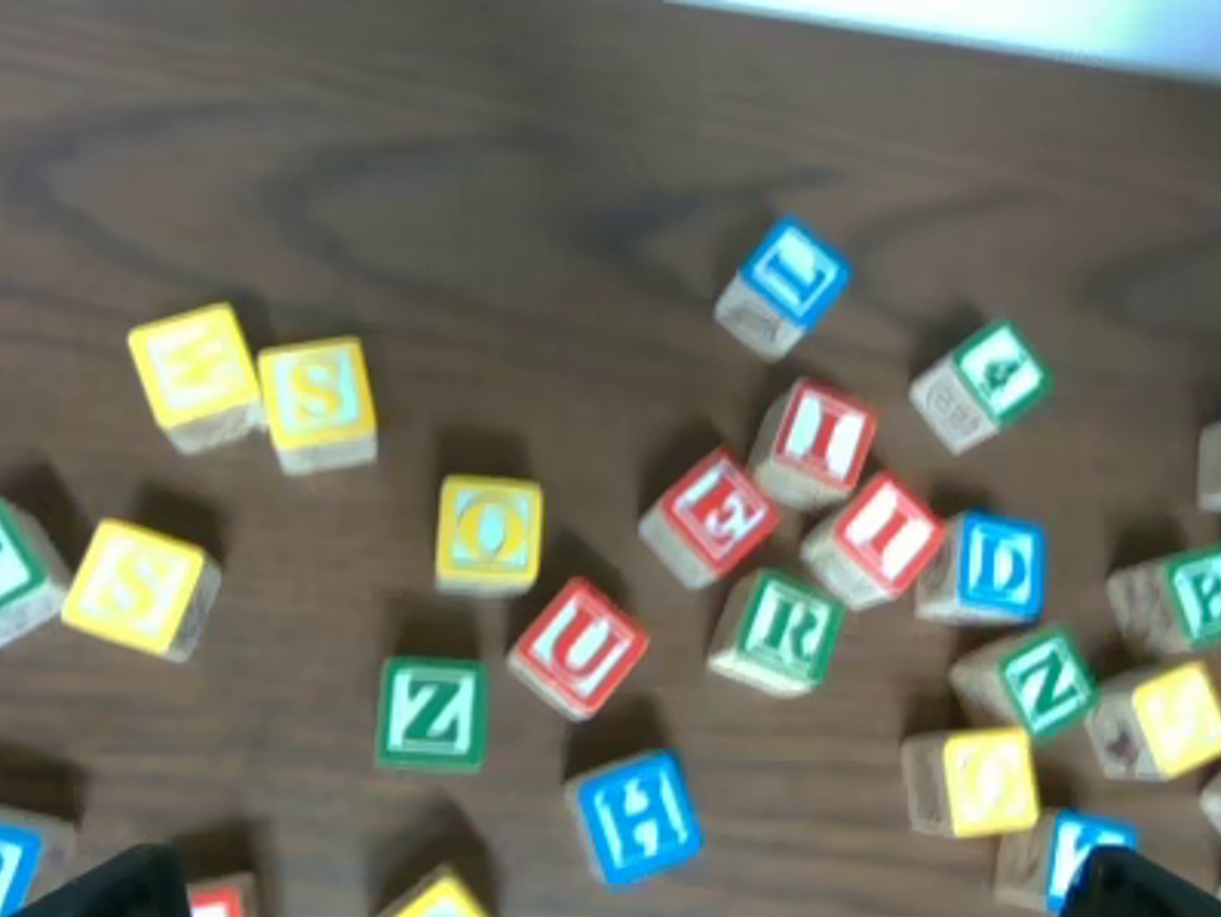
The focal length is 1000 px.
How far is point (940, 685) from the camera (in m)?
0.348
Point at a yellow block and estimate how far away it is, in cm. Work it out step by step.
Location: (139, 571)
Edges: (112, 640), (154, 534)
Apparent size = √((154 - 112)² + (640 - 534)²) = 114 px
Physical size ≈ 3.1 cm
Depth = focal length · physical size / apparent size = 1000 · 3.1 / 114 = 27.2 cm
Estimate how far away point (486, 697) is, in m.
0.316
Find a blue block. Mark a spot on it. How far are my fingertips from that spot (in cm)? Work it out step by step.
Where the fingertips would meet: at (610, 905), depth ≈ 9.5 cm
Blue block: at (636, 811), depth ≈ 28.9 cm
Ahead = object depth - fingertip depth = 28.9 - 9.5 = 19.4 cm
Right of the fingertips ≈ 0.5 cm
Down from the fingertips ≈ 4.1 cm
Straight-line distance = √(ahead² + right² + down²) = √(19.4² + 0.5² + 4.1²) = 19.8 cm
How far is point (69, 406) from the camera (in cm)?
30.8
